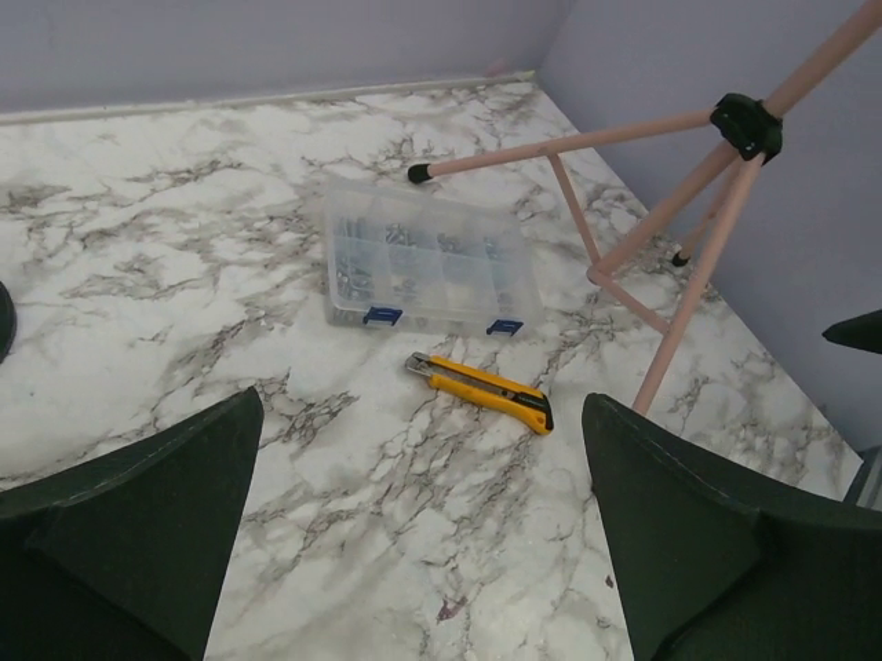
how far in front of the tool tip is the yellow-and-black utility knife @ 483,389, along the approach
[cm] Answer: 18.7 centimetres
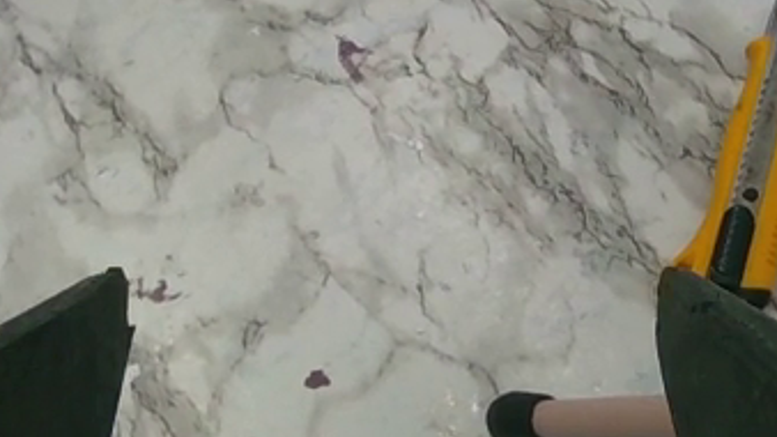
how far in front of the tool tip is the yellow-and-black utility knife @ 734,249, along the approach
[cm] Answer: 10.6 centimetres
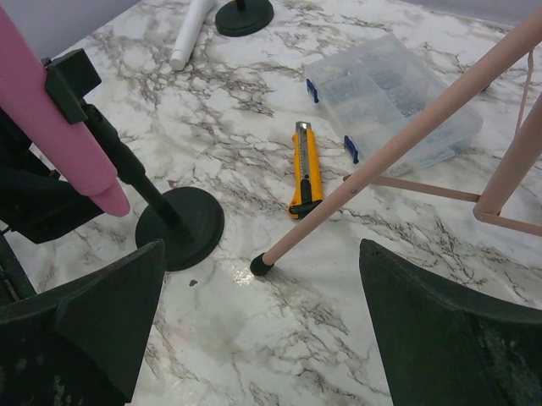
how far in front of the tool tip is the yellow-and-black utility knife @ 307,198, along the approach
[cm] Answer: 16.5 centimetres
